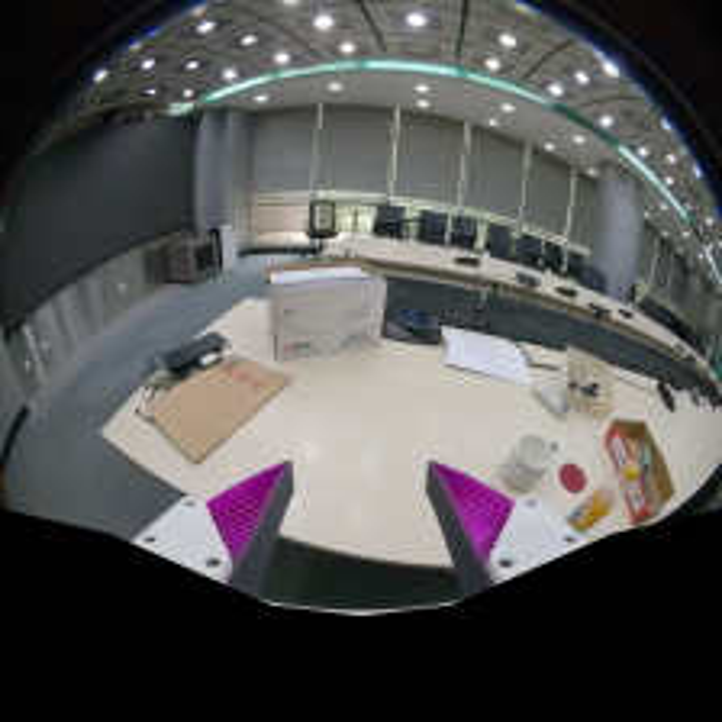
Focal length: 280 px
Question: Guess how far the spot at pixel (249, 140) is from the lens. Use feet.
Answer: 12.0 ft

Question: quick q: the white cup at (526, 465) farther from cam than the white pitcher-like vessel at (585, 385)? Write 1 for yes and 0 for no.
Answer: 0

Question: am i right that the white box at (327, 311) is further from camera than the white table at (372, 420)
Write 1 for yes and 0 for no.
Answer: 1

Question: quick check: the spot at pixel (130, 362) or the spot at pixel (233, 201) closer to cam?
Answer: the spot at pixel (130, 362)

Question: Range to the spot at pixel (536, 178), in feet?
Answer: 12.9 ft

Question: Say the depth of the spot at pixel (182, 246). Use feet.
Answer: 10.1 ft

Question: How far away from the viewer does the spot at pixel (230, 256) sit, in feet?
Answer: 12.8 ft

Question: What's the z-distance of the spot at pixel (340, 375) from the camera, in feet?
Answer: 2.5 ft

